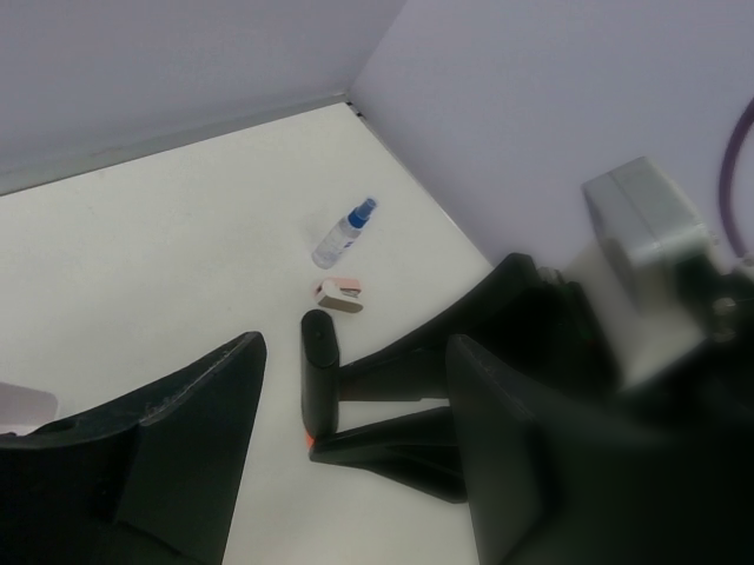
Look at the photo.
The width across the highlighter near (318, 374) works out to 14 mm.
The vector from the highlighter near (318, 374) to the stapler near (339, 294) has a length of 425 mm.
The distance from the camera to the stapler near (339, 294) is 586 mm.
